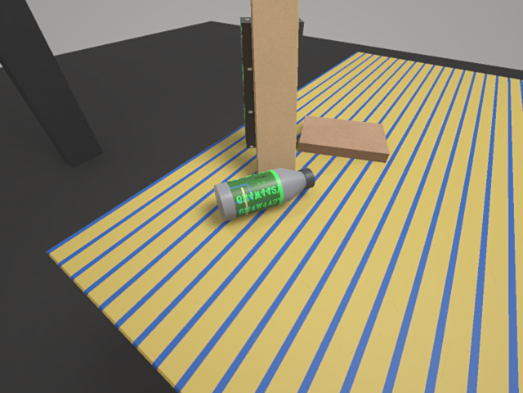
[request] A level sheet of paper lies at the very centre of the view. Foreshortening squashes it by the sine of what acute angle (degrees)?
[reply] 44°
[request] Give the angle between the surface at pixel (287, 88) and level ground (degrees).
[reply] 69°
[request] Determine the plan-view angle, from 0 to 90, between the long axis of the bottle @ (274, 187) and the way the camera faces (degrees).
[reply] 67°
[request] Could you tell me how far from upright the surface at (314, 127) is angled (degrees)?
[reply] 90°
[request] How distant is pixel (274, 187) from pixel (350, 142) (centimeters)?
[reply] 20.7 cm
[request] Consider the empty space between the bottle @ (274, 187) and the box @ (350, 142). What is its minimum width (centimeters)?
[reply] 9.1 cm
